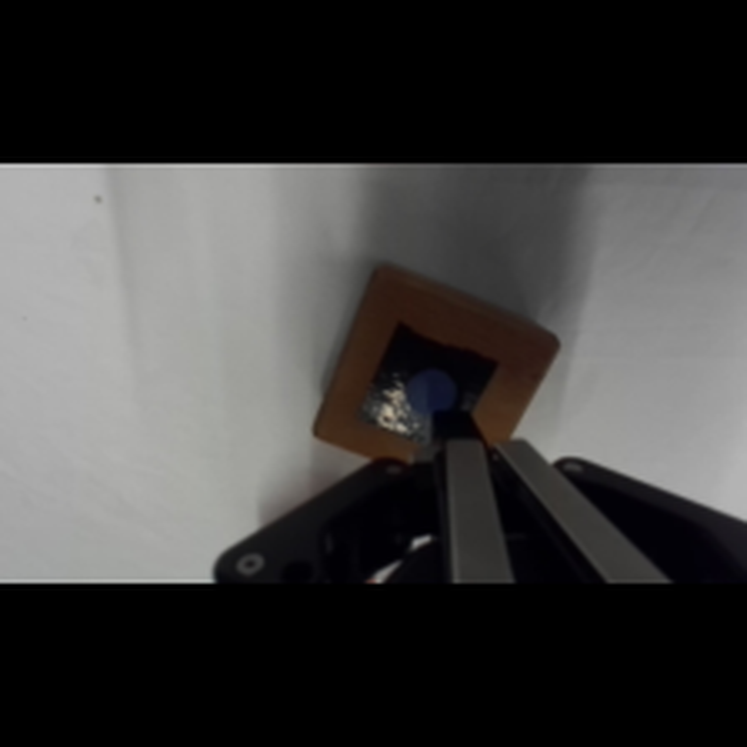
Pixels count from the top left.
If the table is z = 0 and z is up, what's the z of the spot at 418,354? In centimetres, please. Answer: Relative to the table, the height of the spot at 418,354 is 4 centimetres.
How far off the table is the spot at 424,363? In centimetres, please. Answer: Relative to the table, the height of the spot at 424,363 is 4 centimetres.
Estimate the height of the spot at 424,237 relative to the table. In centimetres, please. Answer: The spot at 424,237 is 0 centimetres above the table.
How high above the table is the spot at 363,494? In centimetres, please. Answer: Relative to the table, the height of the spot at 363,494 is 13 centimetres.
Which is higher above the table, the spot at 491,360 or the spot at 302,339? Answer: The one that's higher is the spot at 491,360.
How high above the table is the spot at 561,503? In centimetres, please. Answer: Measured up from the table, the spot at 561,503 is at 14 centimetres.
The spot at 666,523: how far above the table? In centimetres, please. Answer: Relative to the table, the height of the spot at 666,523 is 14 centimetres.
